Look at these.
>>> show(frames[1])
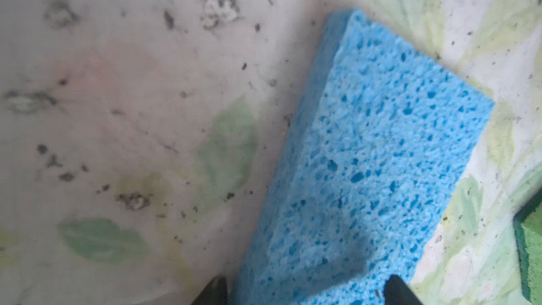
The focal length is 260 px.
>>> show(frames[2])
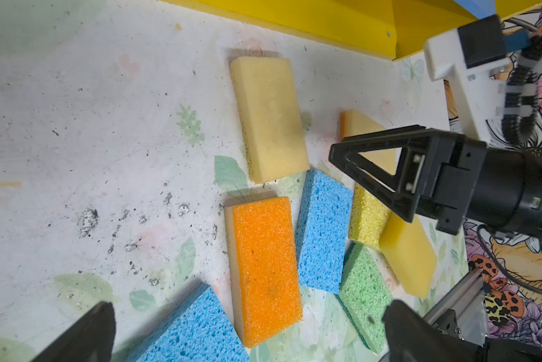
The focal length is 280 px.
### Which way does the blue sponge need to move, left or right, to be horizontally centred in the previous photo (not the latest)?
Left

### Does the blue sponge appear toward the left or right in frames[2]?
Left

